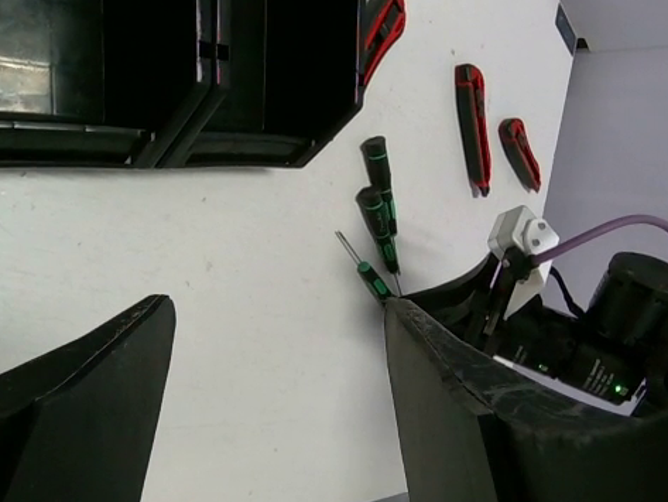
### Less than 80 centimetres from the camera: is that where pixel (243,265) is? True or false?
true

